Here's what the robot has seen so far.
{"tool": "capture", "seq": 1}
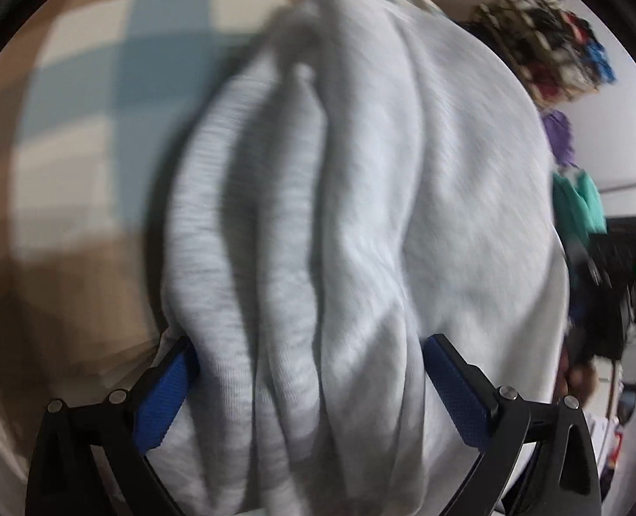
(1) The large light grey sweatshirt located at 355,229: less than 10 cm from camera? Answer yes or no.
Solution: Yes
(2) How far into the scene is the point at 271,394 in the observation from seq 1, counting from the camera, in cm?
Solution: 8.5 cm
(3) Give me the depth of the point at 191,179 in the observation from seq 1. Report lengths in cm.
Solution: 8.2 cm
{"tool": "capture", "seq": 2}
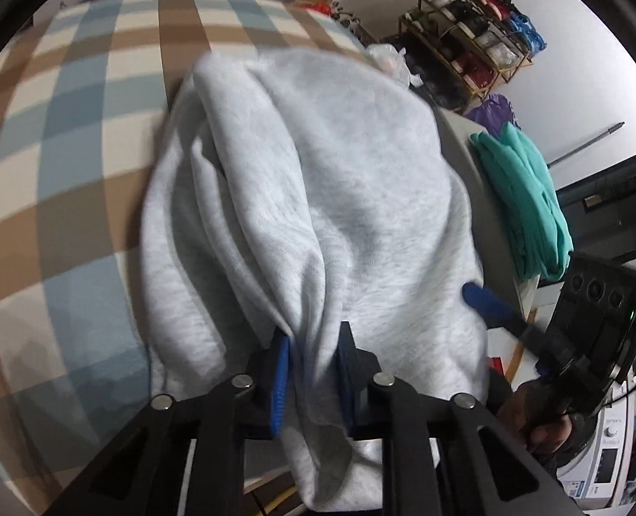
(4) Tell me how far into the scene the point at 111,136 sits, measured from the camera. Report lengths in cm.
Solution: 12.8 cm
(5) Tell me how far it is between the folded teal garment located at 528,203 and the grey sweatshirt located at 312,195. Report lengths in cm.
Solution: 38.8 cm
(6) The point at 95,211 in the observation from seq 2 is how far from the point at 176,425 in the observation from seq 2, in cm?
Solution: 13.5 cm
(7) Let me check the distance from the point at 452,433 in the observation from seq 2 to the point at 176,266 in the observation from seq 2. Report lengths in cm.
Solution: 13.4 cm
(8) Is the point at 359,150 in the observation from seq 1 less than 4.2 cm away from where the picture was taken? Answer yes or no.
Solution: No
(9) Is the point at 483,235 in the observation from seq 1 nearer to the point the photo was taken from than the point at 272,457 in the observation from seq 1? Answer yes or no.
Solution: No
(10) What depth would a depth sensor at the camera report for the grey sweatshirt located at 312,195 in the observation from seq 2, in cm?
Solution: 14.8 cm
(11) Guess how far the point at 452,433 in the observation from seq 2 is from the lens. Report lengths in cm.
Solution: 5.9 cm
